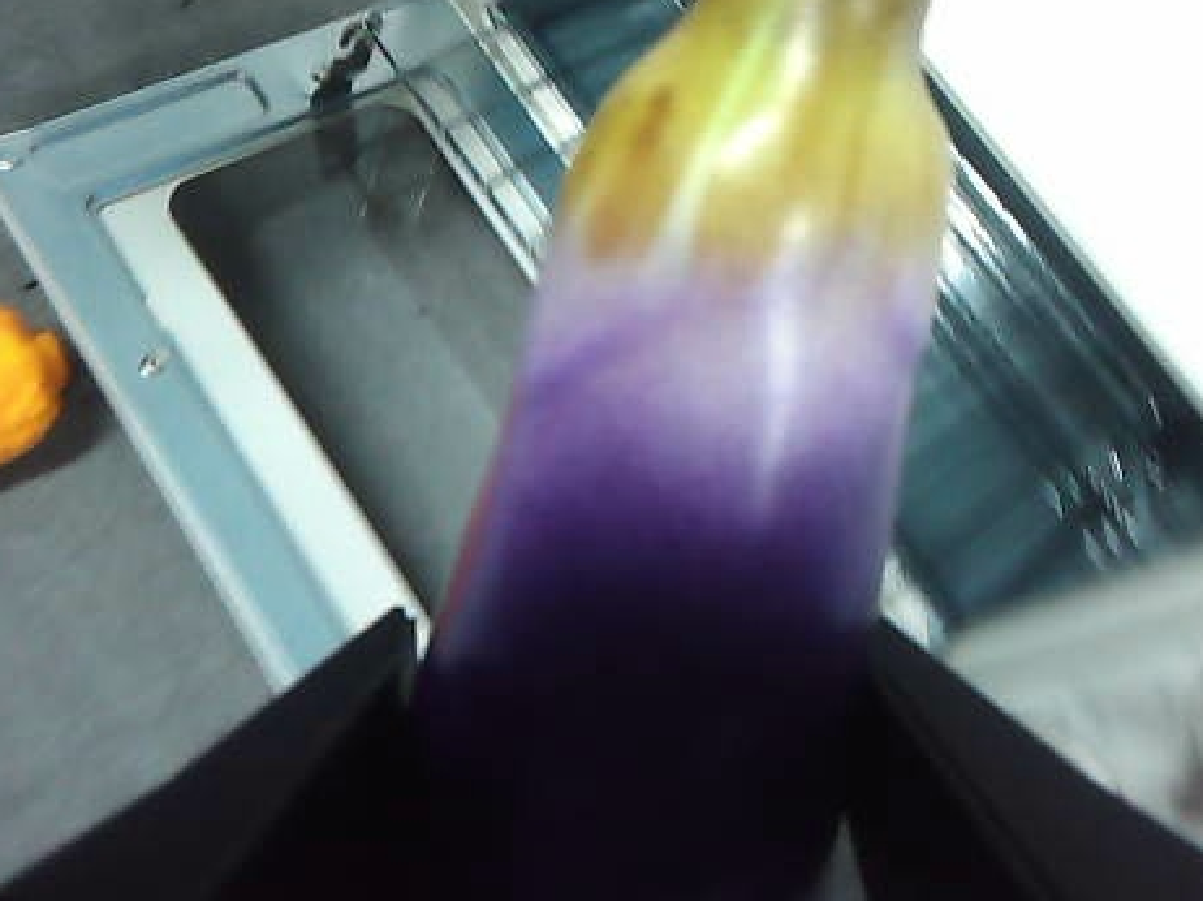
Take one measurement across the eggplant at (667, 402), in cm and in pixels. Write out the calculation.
Real size: about 3.3 cm
Edges: (519, 375), (903, 445)
Size in pixels = sqrt((903 - 519)^2 + (445 - 375)^2) = 390 px
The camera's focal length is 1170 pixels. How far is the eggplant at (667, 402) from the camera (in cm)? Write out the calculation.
Distance = focal length * real size / size in pixels = 1170 * 3.3 / 390 = 9.9 cm
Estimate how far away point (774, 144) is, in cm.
9.4
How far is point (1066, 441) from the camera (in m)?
0.354
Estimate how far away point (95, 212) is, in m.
0.384
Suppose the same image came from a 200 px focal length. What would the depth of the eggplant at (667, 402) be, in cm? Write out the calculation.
Distance = focal length * real size / size in pixels = 200 * 3.3 / 390 = 1.7 cm
